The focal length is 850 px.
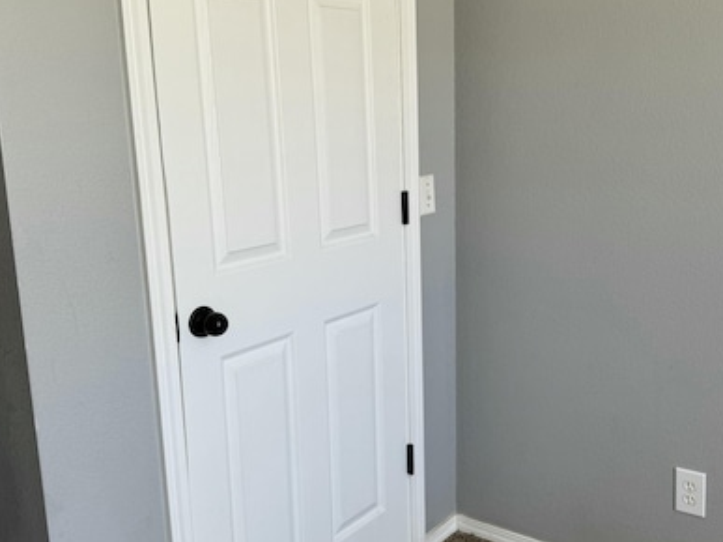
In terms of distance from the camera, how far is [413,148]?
2.34 metres

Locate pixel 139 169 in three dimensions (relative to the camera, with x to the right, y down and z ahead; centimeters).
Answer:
(-42, -20, 167)

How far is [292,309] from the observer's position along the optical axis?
2053 millimetres

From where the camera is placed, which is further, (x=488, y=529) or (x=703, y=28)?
(x=488, y=529)

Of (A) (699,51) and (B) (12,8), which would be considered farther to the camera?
(A) (699,51)

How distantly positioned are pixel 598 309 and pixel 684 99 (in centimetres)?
61

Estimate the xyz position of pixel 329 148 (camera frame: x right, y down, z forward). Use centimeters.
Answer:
(-7, -30, 209)

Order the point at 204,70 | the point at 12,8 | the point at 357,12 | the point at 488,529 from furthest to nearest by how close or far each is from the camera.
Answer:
the point at 488,529 > the point at 357,12 > the point at 204,70 > the point at 12,8

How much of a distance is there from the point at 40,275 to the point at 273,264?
1.84ft

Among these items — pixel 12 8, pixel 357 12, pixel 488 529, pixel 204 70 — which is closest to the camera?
pixel 12 8

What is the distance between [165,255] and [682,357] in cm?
133

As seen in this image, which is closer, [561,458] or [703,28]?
[703,28]

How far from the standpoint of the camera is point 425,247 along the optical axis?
8.06ft

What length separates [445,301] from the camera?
8.43ft

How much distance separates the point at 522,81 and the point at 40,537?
1.62m

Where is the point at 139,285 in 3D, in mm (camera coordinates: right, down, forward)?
(-432, 28, 1712)

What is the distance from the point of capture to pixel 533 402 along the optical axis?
2487 millimetres

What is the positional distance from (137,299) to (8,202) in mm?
313

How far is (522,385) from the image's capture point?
8.21ft

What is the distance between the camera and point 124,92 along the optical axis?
5.41 ft

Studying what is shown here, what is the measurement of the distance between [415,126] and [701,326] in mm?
935

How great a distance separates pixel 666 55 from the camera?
206 cm

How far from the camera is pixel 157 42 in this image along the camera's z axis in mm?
1682
